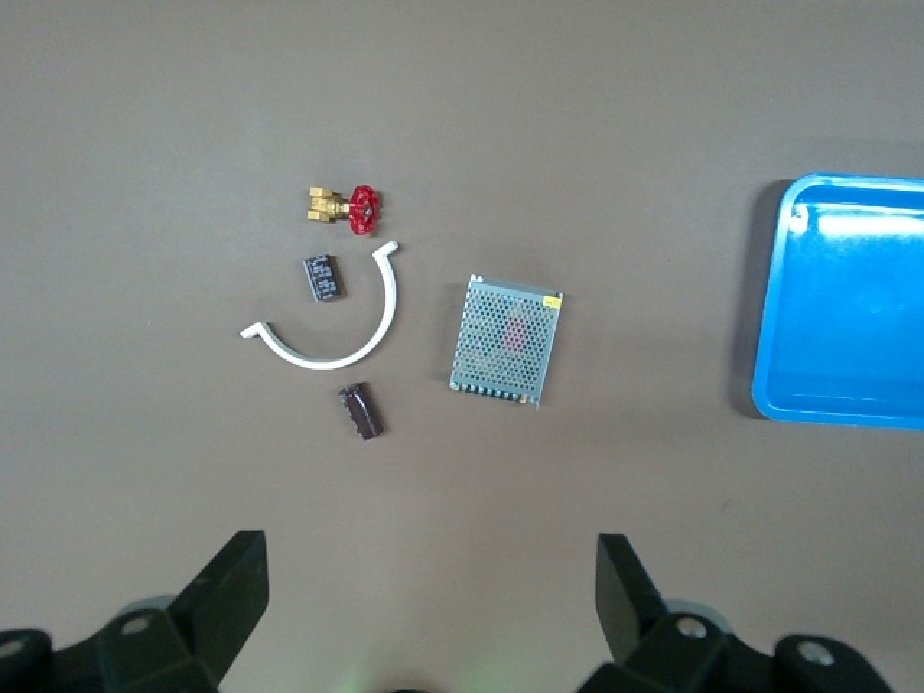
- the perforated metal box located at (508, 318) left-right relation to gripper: Right.
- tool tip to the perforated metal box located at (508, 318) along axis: 43.5 cm.
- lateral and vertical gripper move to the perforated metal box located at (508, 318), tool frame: Right 5.4 cm, then up 6.0 cm.
